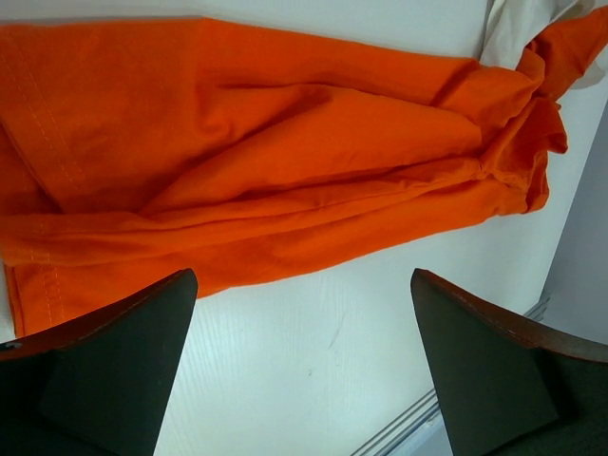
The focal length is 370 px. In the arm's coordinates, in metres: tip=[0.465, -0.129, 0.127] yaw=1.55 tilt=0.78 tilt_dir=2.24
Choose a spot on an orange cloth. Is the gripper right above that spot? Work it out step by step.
Orange cloth: at (239, 154)
Going straight down, the gripper lands at: (212, 214)
Error right in the image ~ 0.020 m
Error up in the image ~ 0.031 m
Image right, in the arm's axes = (cos(yaw), sin(yaw)) = (cos(1.55), sin(1.55)) = (0.021, 1.000)
Image up, in the arm's axes = (-sin(yaw), cos(yaw)) = (-1.000, 0.021)
Move = error right * image right + error up * image up = 0.020 * (0.021, 1.000) + 0.031 * (-1.000, 0.021) = (-0.031, 0.021) m
New position = tip + move = (0.465, -0.129) + (-0.031, 0.021) = (0.434, -0.108) m
Length of the move = sqrt((-0.031)**2 + 0.021**2) = 0.037 m
Lined up (within 0.02 m)? 0.037 >= 0.02, so no
